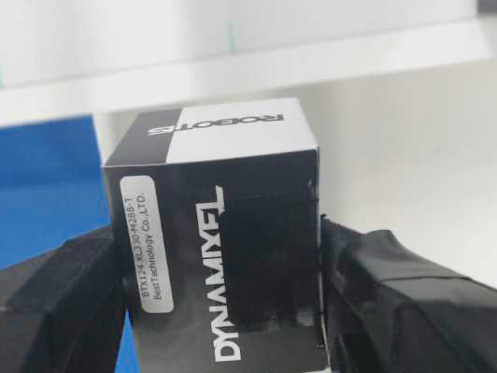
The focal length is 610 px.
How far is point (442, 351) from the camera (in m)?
0.078
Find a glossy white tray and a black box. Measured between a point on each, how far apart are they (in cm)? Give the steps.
Glossy white tray: pixel (407, 150), depth ≈ 32.7 cm
Black box: pixel (215, 263), depth ≈ 12.0 cm
Difference across the image ≈ 11.9 cm
Depth difference = 32.7 - 12.0 = 20.7 cm
Distance = √(difference across the image² + depth difference²) = √(11.9² + 20.7²) = 23.9 cm
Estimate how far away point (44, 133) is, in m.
0.354
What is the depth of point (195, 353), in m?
0.132
